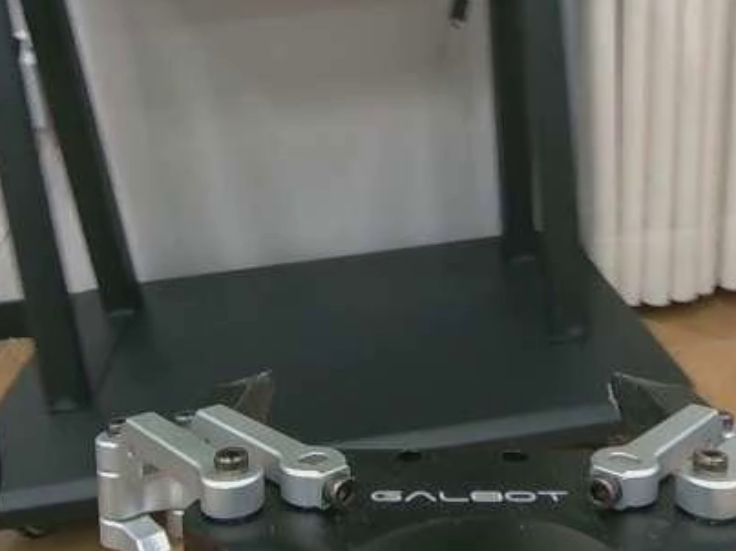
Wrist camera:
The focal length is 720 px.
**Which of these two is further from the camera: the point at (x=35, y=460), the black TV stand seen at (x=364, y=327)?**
black TV stand seen at (x=364, y=327)

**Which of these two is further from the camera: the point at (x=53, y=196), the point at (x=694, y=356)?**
point at (x=53, y=196)

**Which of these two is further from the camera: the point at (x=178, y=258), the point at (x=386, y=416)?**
point at (x=178, y=258)

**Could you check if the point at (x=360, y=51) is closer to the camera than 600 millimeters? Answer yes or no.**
no

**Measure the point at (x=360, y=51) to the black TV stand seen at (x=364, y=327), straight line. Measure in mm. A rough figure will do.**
373

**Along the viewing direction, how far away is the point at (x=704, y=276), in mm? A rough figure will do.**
911

